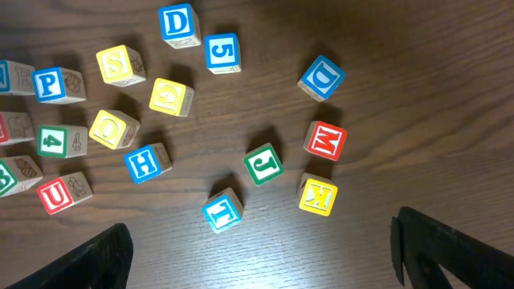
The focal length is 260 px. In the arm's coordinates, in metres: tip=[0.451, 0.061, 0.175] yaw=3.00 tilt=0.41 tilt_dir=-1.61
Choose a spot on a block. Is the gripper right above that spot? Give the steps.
Block: pixel (324, 76)
Spot straight below the gripper: (261, 176)
Offset right in the image ≈ 0.055 m
Offset up in the image ≈ 0.093 m
Image right, in the arm's axes = (cos(yaw), sin(yaw)) = (cos(3.00), sin(3.00)) = (-0.990, 0.141)
Image up, in the arm's axes = (-sin(yaw), cos(yaw)) = (-0.141, -0.990)
Move = offset right × image right + offset up × image up = 0.055 × (-0.990, 0.141) + 0.093 × (-0.141, -0.990) = (-0.068, -0.084) m
Goal = tip + move = (0.451, 0.061) + (-0.068, -0.084) = (0.383, -0.023) m
Length of the move = √((-0.068)² + (-0.084)²) = 0.108 m
Lined up (within 0.02 m)? 0.108 ≥ 0.02, so no
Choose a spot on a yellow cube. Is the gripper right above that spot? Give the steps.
Yellow cube: pixel (122, 68)
Spot straight below the gripper: (261, 176)
Offset right in the image ≈ -0.134 m
Offset up in the image ≈ 0.101 m
Image right, in the arm's axes = (cos(yaw), sin(yaw)) = (cos(3.00), sin(3.00)) = (-0.990, 0.141)
Image up, in the arm's axes = (-sin(yaw), cos(yaw)) = (-0.141, -0.990)
Move = offset right × image right + offset up × image up = -0.134 × (-0.990, 0.141) + 0.101 × (-0.141, -0.990) = (0.118, -0.119) m
Goal = tip + move = (0.451, 0.061) + (0.118, -0.119) = (0.569, -0.058) m
Length of the move = √(0.118² + (-0.119)²) = 0.168 m
Lined up (within 0.02 m)? 0.168 ≥ 0.02, so no
